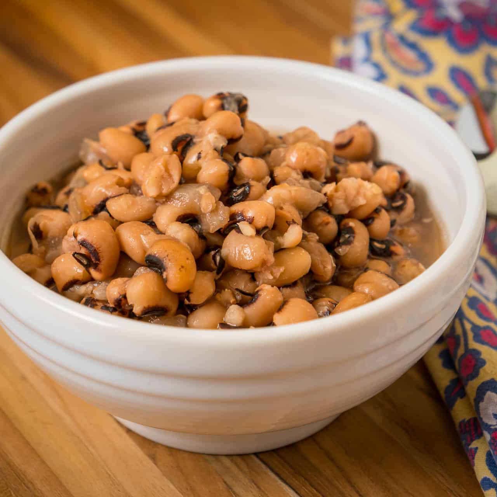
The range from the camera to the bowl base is 24 cm.
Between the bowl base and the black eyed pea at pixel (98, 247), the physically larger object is the bowl base.
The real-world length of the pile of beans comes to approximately 9 cm.
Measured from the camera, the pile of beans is 23 cm away.
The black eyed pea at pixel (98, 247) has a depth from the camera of 23 cm.
